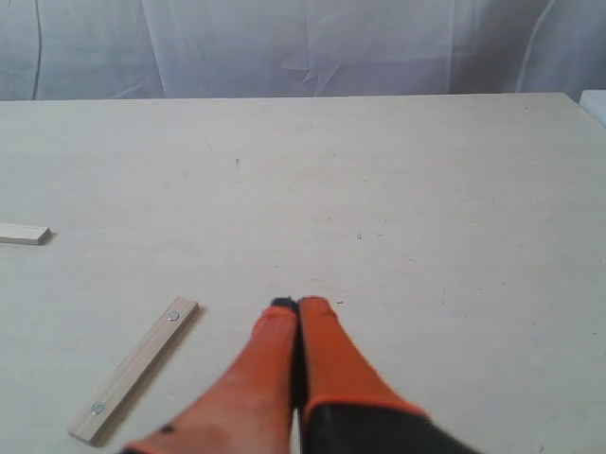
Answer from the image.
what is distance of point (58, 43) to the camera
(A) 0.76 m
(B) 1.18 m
A
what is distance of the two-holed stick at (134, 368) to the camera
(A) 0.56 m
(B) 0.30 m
B
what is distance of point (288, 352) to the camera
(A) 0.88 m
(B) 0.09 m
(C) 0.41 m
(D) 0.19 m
B
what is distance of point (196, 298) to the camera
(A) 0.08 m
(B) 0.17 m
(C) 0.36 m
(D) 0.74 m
C
